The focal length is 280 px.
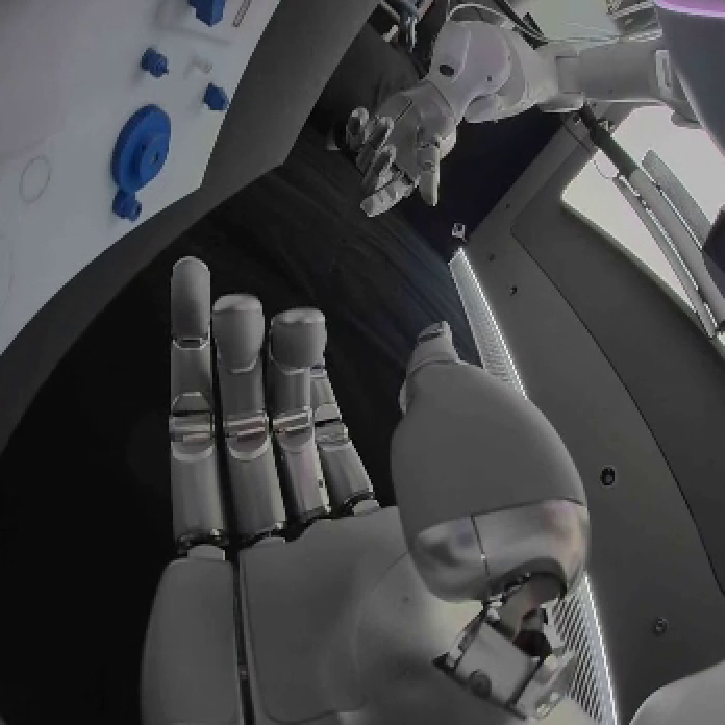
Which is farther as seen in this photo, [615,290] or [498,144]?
[498,144]

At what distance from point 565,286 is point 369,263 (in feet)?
4.634

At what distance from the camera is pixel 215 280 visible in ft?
2.497

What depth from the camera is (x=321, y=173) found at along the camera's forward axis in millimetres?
1775

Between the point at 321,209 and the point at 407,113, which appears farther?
the point at 321,209

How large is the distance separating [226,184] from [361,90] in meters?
0.977

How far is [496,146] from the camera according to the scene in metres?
2.420

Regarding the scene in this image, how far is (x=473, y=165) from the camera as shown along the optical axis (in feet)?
8.546

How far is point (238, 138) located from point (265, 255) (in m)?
0.650

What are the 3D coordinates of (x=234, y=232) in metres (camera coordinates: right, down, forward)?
(-0.466, -0.370, 0.915)

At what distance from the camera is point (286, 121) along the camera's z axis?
20.01 inches

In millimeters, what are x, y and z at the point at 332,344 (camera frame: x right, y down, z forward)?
(-109, -50, 1004)

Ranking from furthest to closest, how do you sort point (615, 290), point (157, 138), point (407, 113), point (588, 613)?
point (615, 290)
point (588, 613)
point (407, 113)
point (157, 138)

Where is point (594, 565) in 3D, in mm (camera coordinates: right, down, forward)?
(1025, 751, 869)

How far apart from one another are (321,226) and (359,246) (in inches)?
10.80

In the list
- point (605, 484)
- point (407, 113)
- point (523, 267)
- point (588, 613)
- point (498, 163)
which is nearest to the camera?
point (407, 113)

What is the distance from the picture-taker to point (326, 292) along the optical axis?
3.718 ft

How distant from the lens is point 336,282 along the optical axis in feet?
4.023

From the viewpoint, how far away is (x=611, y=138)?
1.406ft

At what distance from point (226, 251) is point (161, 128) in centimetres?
76.1

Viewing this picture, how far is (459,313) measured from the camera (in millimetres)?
2397

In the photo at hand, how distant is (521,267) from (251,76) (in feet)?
7.977

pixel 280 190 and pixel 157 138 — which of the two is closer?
pixel 157 138
